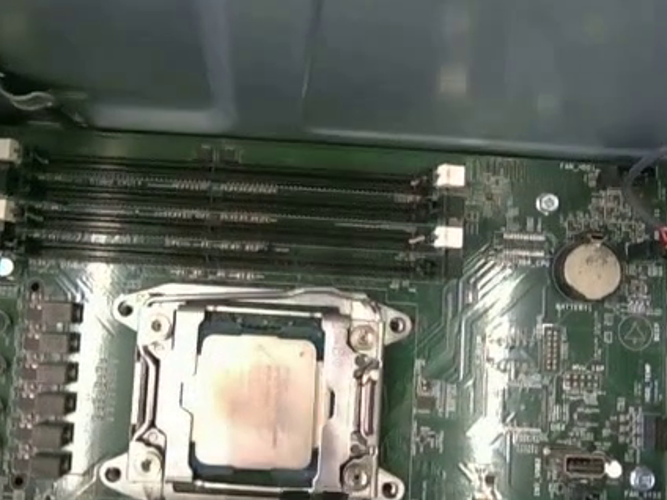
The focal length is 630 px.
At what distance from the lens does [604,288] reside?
223 mm

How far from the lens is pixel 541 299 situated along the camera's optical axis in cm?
22.6

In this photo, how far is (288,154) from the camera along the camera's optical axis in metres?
0.222

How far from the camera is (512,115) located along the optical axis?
0.659 ft

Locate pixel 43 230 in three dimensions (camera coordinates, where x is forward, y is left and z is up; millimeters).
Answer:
(207, 100, 7)

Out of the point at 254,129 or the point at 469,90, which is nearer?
the point at 469,90

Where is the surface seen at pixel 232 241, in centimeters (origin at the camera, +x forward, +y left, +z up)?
(21.5, 3.5, 0.3)

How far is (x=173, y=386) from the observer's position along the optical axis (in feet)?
0.660

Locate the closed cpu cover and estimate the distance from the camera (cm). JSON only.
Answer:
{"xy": [367, 397], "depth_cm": 20.8}

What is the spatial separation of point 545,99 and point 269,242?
9.7 centimetres

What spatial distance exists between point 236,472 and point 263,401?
0.026 meters

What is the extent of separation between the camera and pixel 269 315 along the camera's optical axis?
210 mm

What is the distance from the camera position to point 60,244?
0.207 meters

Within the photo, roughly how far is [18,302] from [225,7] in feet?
0.421

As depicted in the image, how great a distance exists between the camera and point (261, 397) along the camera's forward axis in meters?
0.202

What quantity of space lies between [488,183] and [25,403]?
178mm

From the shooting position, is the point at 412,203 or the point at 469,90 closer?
the point at 469,90

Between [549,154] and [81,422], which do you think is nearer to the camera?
[81,422]
